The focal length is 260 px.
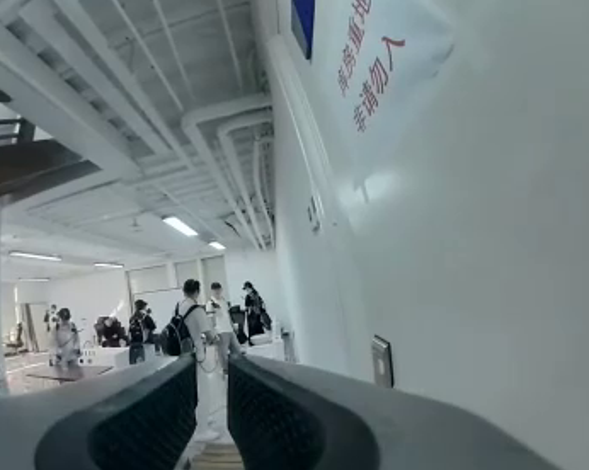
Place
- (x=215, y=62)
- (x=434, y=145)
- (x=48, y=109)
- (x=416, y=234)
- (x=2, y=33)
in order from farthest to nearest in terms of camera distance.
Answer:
(x=215, y=62) → (x=48, y=109) → (x=2, y=33) → (x=416, y=234) → (x=434, y=145)

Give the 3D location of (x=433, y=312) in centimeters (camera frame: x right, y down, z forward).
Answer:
(16.9, 9.0, 30.7)

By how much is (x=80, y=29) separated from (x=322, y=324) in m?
1.570

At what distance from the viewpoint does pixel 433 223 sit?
0.284 m

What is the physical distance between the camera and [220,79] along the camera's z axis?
4.801 ft

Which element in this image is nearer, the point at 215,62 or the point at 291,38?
the point at 291,38

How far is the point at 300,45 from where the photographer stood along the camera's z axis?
1.719 ft

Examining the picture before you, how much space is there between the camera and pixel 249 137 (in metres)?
1.776

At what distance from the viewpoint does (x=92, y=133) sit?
1.196m

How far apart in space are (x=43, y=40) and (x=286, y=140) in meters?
1.354

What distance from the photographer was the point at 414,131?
274 mm

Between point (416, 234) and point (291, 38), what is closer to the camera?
point (416, 234)

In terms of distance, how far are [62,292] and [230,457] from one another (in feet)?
13.200

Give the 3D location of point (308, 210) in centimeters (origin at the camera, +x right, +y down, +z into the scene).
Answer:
(5.5, -9.1, 98.3)

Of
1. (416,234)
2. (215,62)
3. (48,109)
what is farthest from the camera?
(215,62)

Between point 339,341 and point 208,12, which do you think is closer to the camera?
point 339,341

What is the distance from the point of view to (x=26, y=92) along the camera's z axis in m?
0.697

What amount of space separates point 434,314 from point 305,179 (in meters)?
0.695

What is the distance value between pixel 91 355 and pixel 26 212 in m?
3.064

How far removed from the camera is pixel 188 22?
99.7 centimetres

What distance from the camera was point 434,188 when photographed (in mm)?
268

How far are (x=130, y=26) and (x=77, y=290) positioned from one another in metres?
4.630

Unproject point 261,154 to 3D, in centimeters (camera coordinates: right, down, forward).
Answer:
(-22.8, -60.7, 188.7)
